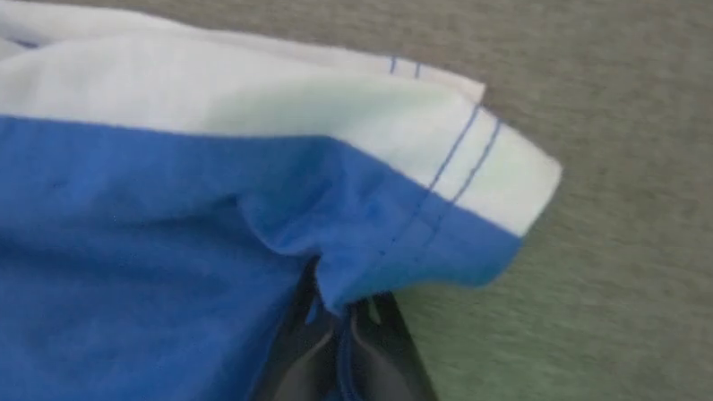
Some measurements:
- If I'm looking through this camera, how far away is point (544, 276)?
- 3.9 inches or so.
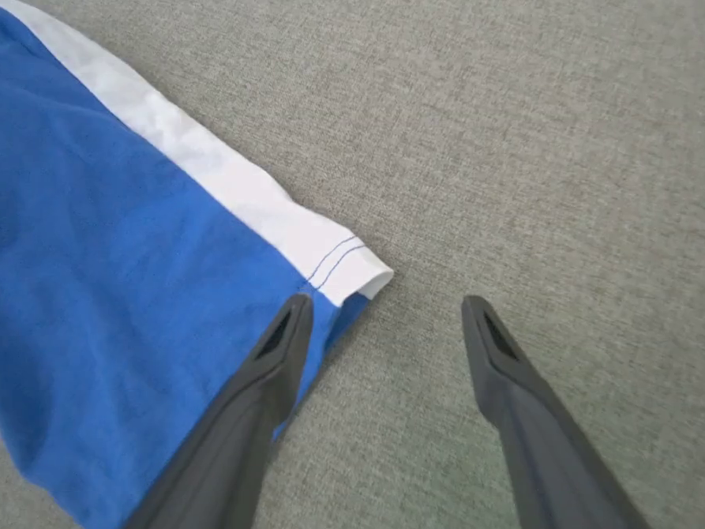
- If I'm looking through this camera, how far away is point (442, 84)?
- 6.3 inches or so.
